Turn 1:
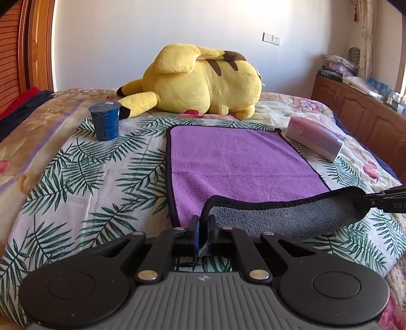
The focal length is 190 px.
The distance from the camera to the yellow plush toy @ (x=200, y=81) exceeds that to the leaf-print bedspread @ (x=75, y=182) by 0.264 meters.
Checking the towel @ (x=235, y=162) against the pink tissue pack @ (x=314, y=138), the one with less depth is the towel.
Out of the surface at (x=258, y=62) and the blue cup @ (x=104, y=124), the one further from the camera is the surface at (x=258, y=62).
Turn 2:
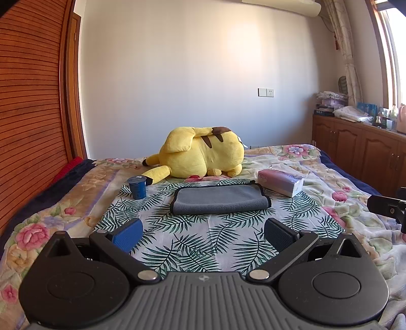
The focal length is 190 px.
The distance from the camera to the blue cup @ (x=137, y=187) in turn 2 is 0.584 meters.
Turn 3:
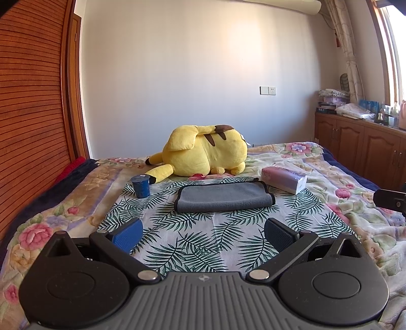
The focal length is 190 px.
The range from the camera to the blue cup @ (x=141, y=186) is 0.587 meters.
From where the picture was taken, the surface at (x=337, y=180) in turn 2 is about 0.707 meters away.
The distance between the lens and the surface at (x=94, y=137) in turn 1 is 0.333 meters.
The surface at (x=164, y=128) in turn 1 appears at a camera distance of 0.394 meters.
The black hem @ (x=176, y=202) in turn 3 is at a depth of 0.524 meters.
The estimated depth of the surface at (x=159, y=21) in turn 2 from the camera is 1.324 meters.
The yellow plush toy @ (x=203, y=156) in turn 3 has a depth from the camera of 0.790 meters.
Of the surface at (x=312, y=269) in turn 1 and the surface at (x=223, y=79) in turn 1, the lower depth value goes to the surface at (x=312, y=269) in turn 1.
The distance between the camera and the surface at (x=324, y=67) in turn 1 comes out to 1.318 meters.
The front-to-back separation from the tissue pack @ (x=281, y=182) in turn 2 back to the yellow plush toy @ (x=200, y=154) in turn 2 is 0.201 meters.
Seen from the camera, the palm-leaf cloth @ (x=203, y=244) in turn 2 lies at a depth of 0.400 meters.
